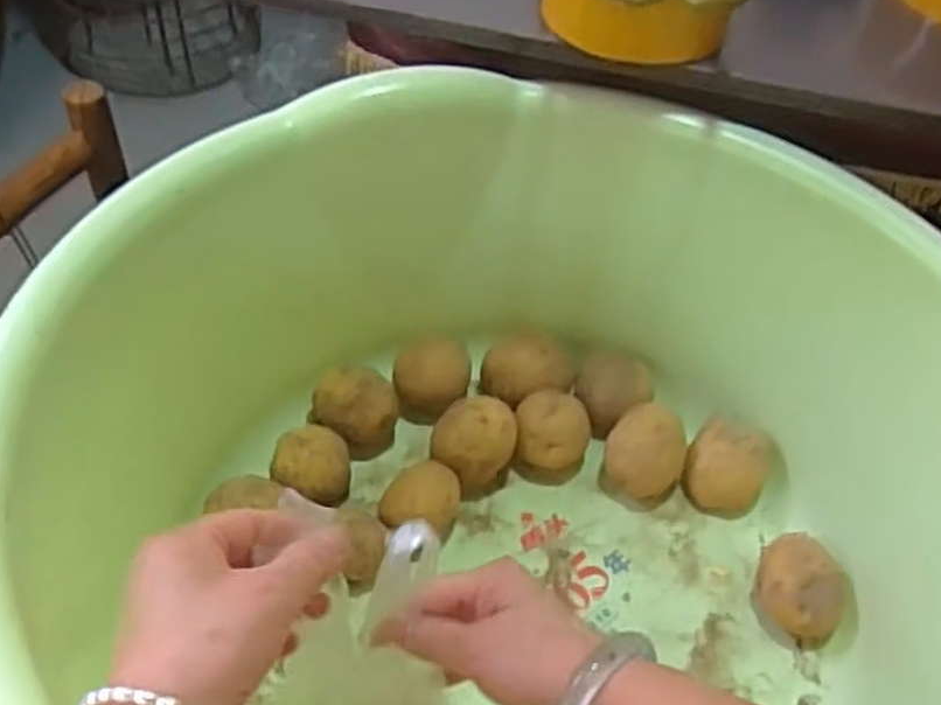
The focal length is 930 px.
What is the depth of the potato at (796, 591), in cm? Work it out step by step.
Edges: (802, 533), (802, 648)
True span ≈ 7.9 cm
Apparent span = 648 − 533 = 115 px
Distance = focal length × true span / apparent span = 930 × 7.9 / 115 = 63.9 cm
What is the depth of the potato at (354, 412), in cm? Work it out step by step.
Edges: (355, 365), (355, 459)
True span ≈ 7.0 cm
Apparent span = 459 − 365 = 94 px
Distance = focal length × true span / apparent span = 930 × 7.0 / 94 = 69.3 cm
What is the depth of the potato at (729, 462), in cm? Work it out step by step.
Edges: (744, 424), (709, 515)
True span ≈ 7.1 cm
Apparent span = √((744 − 709)² + (515 − 424)²) = 97 px
Distance = focal length × true span / apparent span = 930 × 7.1 / 97 = 68.1 cm
